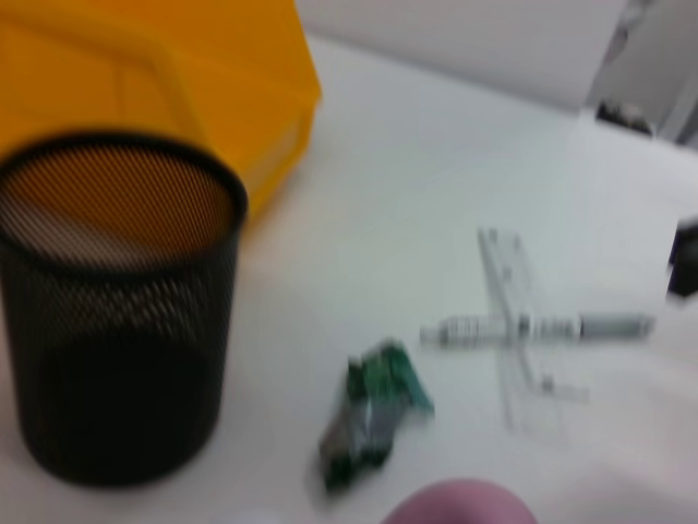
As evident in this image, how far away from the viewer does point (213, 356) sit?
243 mm

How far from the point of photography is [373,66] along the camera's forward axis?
657mm

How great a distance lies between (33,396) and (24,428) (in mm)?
29

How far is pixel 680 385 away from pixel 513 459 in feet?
0.41

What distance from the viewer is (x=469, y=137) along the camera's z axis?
22.41 inches

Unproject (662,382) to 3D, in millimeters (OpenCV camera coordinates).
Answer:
(173, 63, 362)

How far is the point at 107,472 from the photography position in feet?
0.81

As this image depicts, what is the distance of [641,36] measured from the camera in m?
2.15

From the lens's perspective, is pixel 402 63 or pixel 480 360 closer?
pixel 480 360

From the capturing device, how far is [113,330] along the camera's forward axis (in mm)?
204

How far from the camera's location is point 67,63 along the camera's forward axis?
307mm

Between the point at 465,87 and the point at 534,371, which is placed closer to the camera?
the point at 534,371

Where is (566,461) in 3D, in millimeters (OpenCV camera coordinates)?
(102, 89, 305)

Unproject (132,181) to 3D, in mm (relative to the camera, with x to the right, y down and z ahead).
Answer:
(-81, -32, 259)

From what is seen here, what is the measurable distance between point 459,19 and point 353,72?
0.12 meters

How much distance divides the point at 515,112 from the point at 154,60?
1.394ft

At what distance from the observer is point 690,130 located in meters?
1.82

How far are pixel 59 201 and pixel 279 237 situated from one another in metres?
0.17

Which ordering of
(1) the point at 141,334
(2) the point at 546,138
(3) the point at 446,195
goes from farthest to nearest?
(2) the point at 546,138, (3) the point at 446,195, (1) the point at 141,334

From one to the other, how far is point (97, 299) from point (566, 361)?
0.833ft

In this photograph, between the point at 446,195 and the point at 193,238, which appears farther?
the point at 446,195

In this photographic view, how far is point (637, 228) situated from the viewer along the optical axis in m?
0.50

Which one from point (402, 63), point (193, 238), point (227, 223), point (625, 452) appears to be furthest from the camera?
point (402, 63)
